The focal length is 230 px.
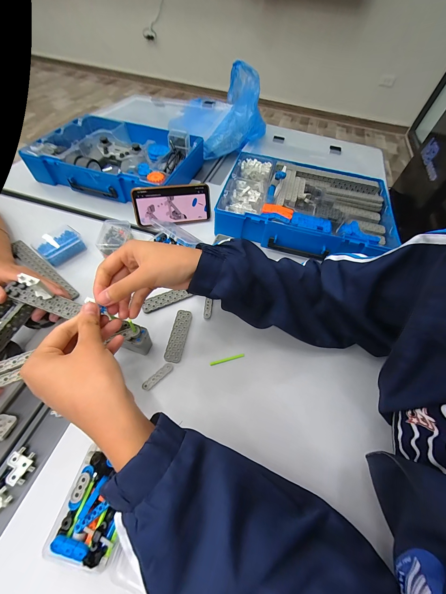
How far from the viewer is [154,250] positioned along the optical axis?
0.260 metres

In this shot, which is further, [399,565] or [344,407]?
[344,407]

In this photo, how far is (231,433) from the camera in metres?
0.306

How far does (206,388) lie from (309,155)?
781mm

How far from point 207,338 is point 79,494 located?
22.9 centimetres

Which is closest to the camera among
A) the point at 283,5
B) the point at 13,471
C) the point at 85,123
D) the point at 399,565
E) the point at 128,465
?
the point at 128,465

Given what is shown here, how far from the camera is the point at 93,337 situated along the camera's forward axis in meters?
0.217

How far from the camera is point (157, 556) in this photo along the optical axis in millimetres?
154

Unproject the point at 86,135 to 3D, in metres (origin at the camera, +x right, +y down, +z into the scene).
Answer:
(-0.386, -0.457, 0.650)

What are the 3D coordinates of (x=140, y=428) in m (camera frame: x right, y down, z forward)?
(-0.064, 0.103, 0.181)

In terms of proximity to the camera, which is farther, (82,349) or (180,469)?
(82,349)

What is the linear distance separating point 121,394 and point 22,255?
1.384 ft

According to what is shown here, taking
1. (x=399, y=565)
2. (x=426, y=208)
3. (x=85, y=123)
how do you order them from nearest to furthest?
(x=399, y=565), (x=85, y=123), (x=426, y=208)

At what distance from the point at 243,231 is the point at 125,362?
0.330 metres

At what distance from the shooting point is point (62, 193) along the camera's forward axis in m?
0.562

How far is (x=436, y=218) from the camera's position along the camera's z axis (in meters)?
1.390

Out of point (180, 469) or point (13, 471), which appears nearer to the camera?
point (180, 469)

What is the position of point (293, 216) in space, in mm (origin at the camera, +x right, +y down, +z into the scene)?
(140, -158, 456)

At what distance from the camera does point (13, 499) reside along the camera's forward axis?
25.4 centimetres

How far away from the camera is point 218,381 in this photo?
33.9 centimetres

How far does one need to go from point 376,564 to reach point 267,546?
11.3cm

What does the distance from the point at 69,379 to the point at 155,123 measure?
1.025 m

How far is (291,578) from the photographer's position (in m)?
0.171
